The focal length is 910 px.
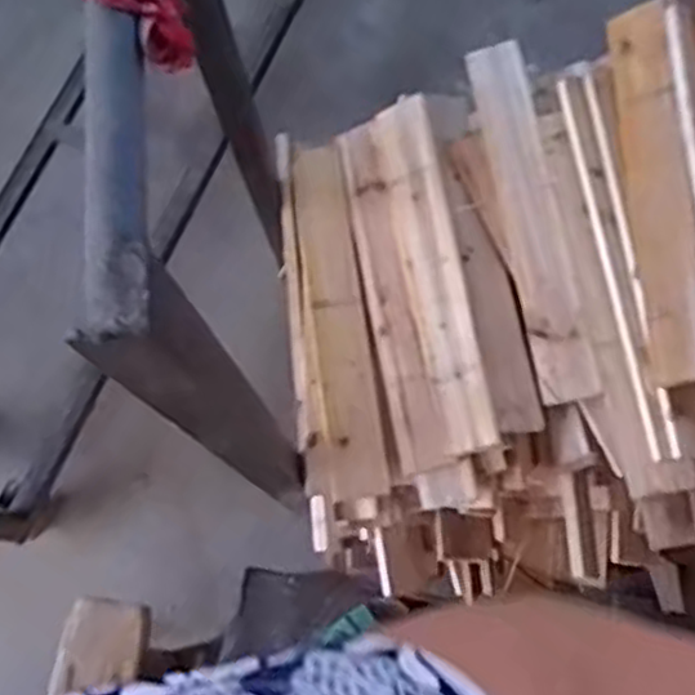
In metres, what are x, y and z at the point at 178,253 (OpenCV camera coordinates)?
(-0.385, -0.216, 2.072)

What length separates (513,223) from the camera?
1153 millimetres

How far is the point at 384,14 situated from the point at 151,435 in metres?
1.18

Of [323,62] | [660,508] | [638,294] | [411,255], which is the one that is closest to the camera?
[638,294]

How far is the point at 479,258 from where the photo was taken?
115.2 centimetres

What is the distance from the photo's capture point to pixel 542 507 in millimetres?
1344

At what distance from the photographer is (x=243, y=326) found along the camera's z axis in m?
2.15

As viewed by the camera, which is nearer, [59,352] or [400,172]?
[400,172]

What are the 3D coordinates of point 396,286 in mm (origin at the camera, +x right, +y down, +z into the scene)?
(63, -80, 1183)

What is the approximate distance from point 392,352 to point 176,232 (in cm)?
100.1

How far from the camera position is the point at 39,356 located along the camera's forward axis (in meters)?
2.05

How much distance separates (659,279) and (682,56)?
274 mm

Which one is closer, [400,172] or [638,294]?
[638,294]

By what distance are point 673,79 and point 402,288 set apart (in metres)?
0.41

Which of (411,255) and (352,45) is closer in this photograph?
(411,255)

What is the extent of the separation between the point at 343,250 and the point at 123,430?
94.7cm

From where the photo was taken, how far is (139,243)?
490 mm

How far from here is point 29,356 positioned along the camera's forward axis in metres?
2.04

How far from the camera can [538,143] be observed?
116.0 cm

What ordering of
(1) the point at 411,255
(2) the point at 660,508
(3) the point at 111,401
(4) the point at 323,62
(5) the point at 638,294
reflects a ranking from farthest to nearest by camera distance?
1. (4) the point at 323,62
2. (3) the point at 111,401
3. (2) the point at 660,508
4. (1) the point at 411,255
5. (5) the point at 638,294

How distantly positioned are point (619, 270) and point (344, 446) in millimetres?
401

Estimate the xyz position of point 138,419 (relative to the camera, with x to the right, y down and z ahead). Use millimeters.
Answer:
(-448, 151, 1983)

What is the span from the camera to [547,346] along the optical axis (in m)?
1.10
